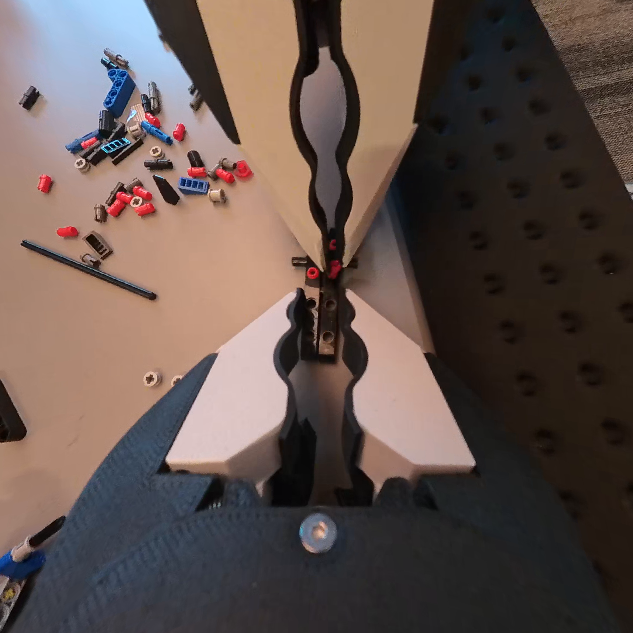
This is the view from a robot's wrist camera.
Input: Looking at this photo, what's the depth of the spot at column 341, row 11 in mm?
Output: ~81 mm
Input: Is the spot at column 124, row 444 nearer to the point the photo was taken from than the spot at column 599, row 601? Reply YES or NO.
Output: NO
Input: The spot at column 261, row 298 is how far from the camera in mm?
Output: ~160 mm
